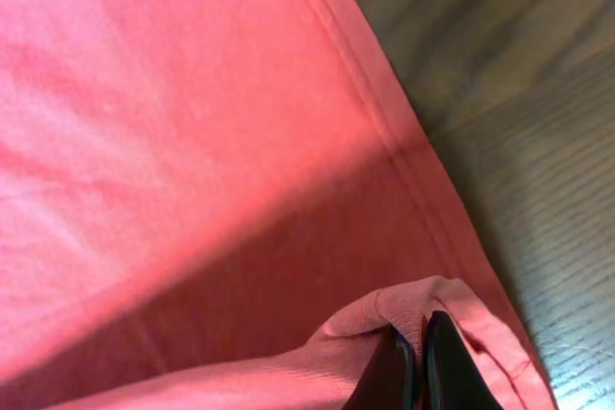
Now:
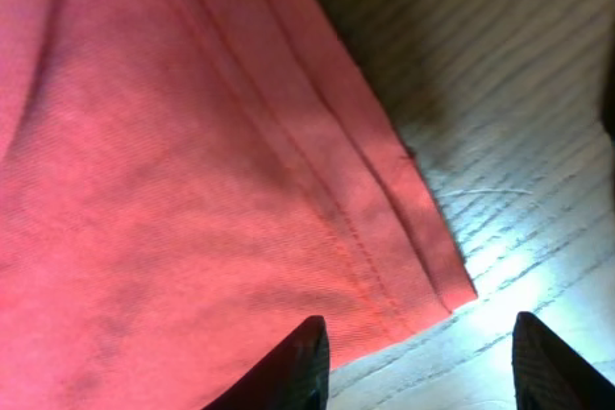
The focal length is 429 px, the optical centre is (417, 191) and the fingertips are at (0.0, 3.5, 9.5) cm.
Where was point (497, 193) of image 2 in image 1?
[592, 352]
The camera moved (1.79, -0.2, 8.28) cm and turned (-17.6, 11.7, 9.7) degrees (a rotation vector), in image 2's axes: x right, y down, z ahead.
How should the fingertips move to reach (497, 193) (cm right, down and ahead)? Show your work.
Match in image 1: (592, 352)
Lens distortion: small
With the camera's turn undone = (592, 352) rotated by (17.6, -11.7, -9.7) degrees = (501, 188)
Disparity in y = 188 − 193 = -5 px, too small to triangulate
Depth by eye ≈ 12.7 cm
Right of the camera = (x − centre x) × depth ÷ focal length = (497 − 417) × 12.7 ÷ 429 = 2.4 cm
Down from the camera = (y − centre y) × depth ÷ focal length = (193 − 191) × 12.7 ÷ 429 = 0.1 cm
From the fingertips = (right, down, depth) − fingertips = (2.4, 0.1, 12.7) − (0.0, 3.5, 9.5) = (2.4, -3.4, 3.2) cm
If I closed now, would that point be between the fingertips? no
